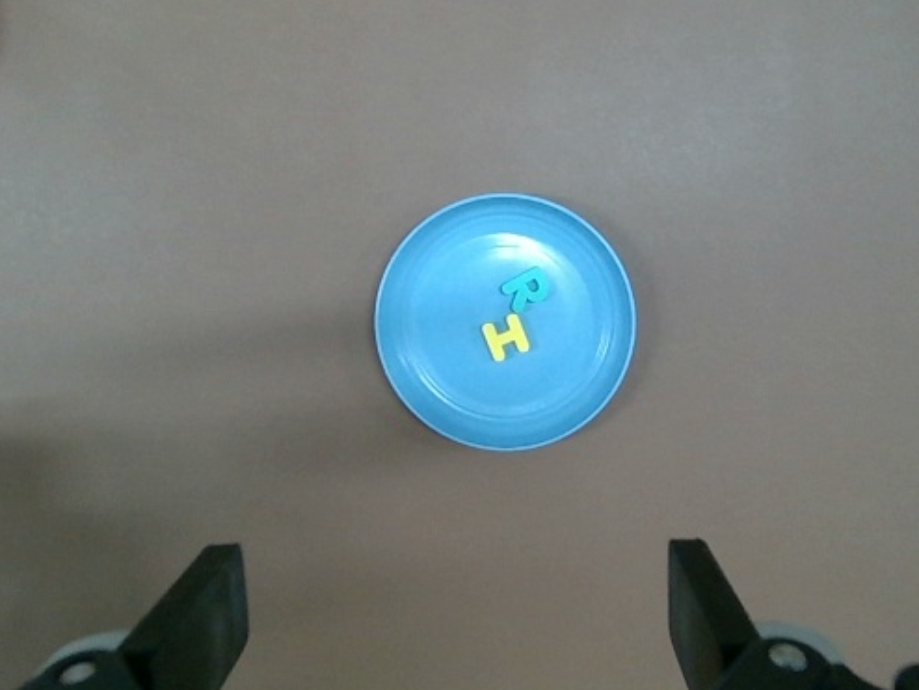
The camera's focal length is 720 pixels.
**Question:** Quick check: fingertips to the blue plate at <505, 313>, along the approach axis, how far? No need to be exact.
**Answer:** In the pointing direction, the distance still to close between the jaws and the blue plate at <505, 313> is 0.40 metres.

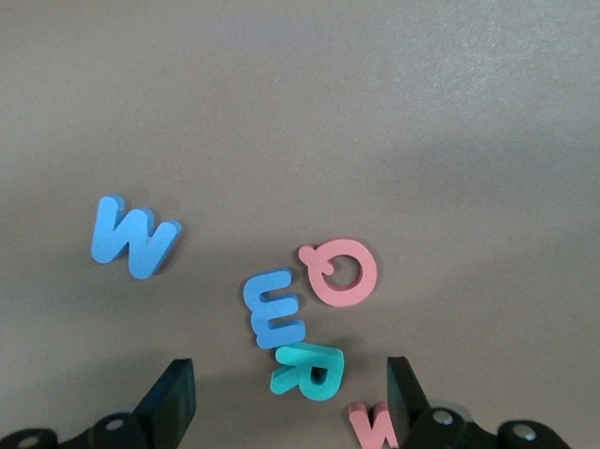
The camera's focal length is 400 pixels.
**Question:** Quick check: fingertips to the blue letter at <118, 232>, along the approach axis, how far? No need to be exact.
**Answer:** In the pointing direction, the distance still to close between the jaws and the blue letter at <118, 232> is 0.03 metres.

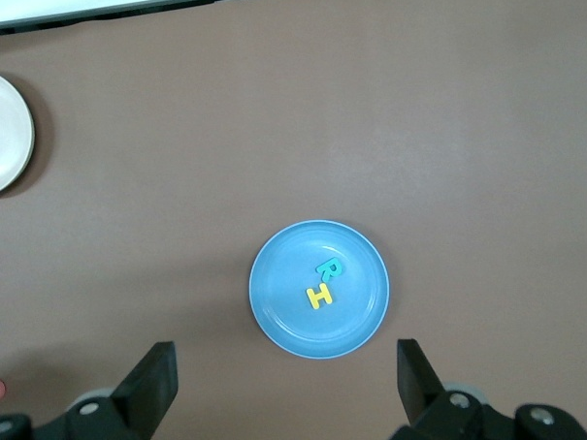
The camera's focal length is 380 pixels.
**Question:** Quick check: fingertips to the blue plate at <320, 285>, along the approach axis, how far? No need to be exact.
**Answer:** In the pointing direction, the distance still to close between the jaws and the blue plate at <320, 285> is 0.37 metres.

